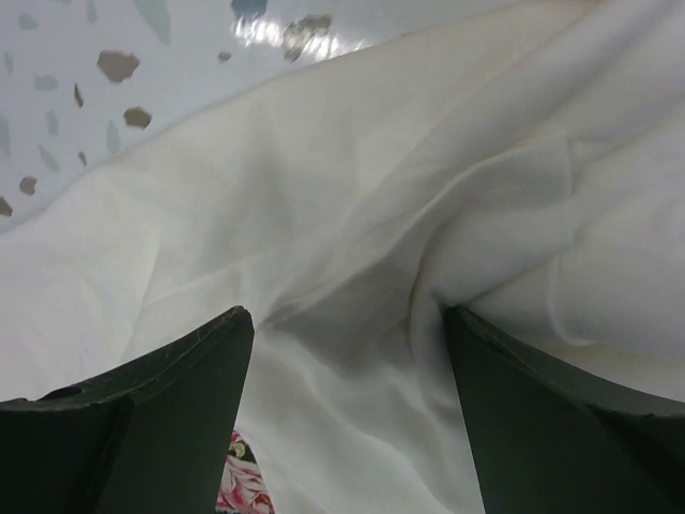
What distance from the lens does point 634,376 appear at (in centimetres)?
12.7

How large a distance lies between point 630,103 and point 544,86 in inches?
0.88

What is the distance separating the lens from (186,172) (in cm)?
16.9

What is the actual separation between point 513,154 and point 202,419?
10.8 centimetres

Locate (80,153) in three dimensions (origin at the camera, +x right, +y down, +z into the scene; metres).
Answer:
(-0.119, -0.048, 0.184)

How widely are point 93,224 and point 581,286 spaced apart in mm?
205

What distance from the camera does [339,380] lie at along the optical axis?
165 mm

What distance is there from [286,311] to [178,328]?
0.067 metres

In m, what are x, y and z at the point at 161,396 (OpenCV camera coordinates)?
(-0.036, 0.025, 0.079)

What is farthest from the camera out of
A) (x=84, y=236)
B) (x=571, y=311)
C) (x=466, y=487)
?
(x=84, y=236)

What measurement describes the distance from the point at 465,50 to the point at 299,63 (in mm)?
53

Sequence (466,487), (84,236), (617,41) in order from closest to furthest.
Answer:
(617,41), (466,487), (84,236)

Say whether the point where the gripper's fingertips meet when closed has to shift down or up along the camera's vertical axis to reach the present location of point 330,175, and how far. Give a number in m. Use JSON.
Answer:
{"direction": "up", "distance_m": 0.049}

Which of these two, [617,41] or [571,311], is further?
[571,311]

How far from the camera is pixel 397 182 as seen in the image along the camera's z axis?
0.134m

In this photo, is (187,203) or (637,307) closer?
(637,307)

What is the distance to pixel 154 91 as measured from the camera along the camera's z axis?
0.160 meters

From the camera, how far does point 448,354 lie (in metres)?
0.147

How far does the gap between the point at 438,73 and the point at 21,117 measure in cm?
18.6

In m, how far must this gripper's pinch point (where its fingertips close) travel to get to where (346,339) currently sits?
0.013

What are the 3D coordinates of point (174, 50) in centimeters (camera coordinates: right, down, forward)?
(-6.4, -7.8, 15.2)

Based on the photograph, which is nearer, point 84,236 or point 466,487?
point 466,487

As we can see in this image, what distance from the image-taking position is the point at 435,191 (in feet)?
0.431

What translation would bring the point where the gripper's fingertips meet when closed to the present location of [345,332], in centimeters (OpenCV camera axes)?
(-0.1, 0.8, 0.7)

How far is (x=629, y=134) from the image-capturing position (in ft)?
0.369

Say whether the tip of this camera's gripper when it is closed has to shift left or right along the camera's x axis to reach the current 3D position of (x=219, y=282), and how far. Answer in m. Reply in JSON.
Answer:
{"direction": "left", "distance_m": 0.054}

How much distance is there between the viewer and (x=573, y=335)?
0.425 feet
